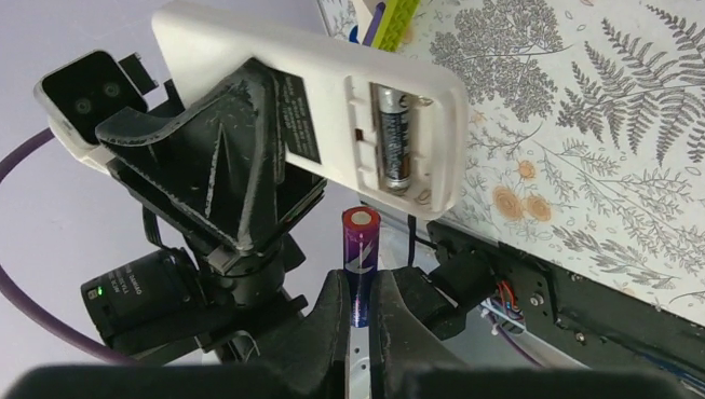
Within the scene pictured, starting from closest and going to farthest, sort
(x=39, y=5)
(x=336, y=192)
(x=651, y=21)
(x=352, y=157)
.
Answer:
1. (x=352, y=157)
2. (x=651, y=21)
3. (x=39, y=5)
4. (x=336, y=192)

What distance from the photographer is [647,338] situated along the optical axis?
383mm

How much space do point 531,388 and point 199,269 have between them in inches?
10.80

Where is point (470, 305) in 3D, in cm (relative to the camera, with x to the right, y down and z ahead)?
(13.1, 11.8, 51.1)

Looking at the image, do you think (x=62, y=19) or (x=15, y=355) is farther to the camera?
(x=15, y=355)

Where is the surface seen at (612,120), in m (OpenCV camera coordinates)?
(0.180, -0.055, 0.319)

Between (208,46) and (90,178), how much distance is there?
520 mm

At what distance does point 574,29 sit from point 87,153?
1.015 ft

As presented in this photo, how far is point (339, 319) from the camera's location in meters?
0.10

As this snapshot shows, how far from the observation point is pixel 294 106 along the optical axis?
0.16 meters

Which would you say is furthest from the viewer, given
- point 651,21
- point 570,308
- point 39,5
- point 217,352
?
point 39,5

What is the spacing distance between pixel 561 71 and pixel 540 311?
26.6 cm

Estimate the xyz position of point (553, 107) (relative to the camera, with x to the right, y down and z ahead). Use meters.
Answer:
(0.155, -0.071, 0.358)

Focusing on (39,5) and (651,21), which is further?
(39,5)

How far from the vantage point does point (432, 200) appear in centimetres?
15.7

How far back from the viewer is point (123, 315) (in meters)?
0.26

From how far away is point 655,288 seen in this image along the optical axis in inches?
13.82

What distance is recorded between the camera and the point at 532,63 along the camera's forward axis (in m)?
0.35

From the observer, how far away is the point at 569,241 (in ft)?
1.35

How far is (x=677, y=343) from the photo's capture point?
1.175 ft

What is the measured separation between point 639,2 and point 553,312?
0.31m

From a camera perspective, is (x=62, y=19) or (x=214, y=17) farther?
(x=62, y=19)

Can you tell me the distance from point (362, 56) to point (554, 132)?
10.85 inches
